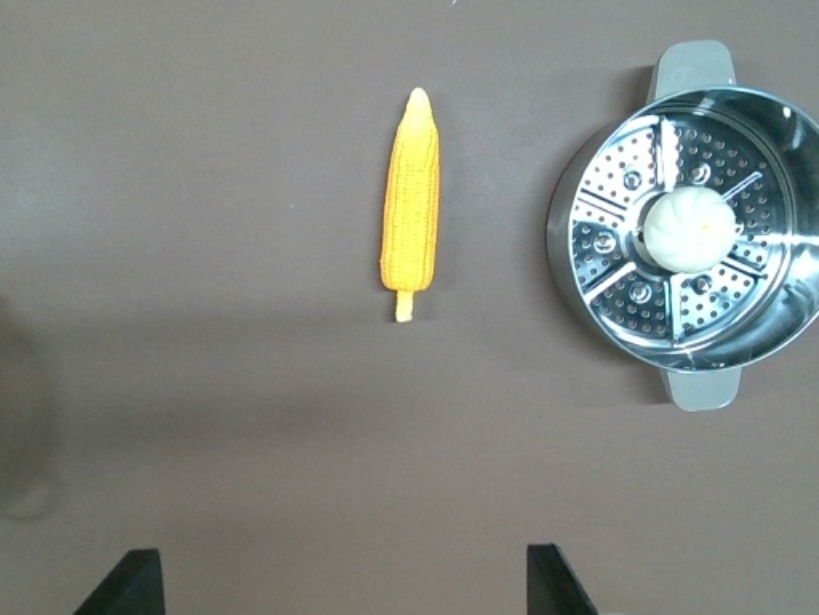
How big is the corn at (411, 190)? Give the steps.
Actual size ≈ 20.9 cm
Endpoints: (403, 321), (419, 88)
Size in the image = √((419 − 403)² + (321 − 88)²) = 234 px
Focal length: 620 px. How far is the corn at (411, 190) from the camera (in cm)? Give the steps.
Depth = focal length × actual size / size in the image = 620 × 20.9 / 234 = 55.4 cm
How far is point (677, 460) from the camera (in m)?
0.62
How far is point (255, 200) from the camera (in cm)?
58.7
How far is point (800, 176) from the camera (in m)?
0.54
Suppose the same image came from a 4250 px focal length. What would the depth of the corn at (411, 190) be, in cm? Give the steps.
Depth = focal length × actual size / size in the image = 4250 × 20.9 / 234 = 379.6 cm
